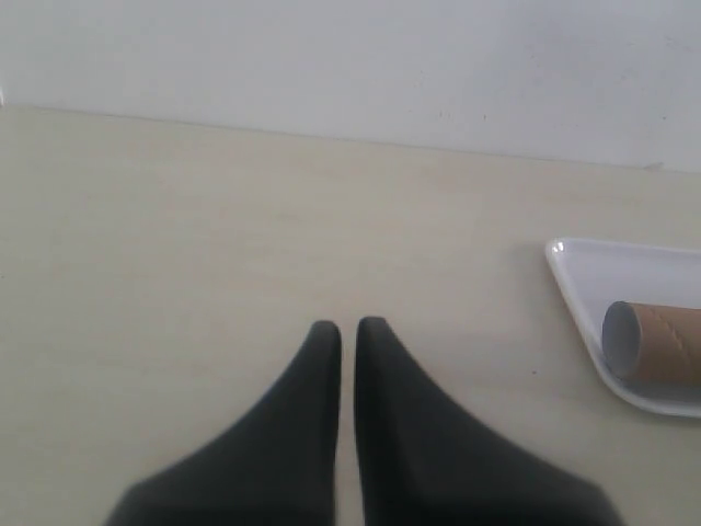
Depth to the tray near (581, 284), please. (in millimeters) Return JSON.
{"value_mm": 457}
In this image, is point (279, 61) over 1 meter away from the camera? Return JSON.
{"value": false}
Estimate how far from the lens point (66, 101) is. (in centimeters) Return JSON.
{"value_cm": 66.7}
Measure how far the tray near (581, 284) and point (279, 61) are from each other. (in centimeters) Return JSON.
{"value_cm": 40.5}
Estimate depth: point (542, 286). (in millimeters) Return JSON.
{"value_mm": 454}
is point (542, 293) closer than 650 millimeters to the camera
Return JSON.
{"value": true}
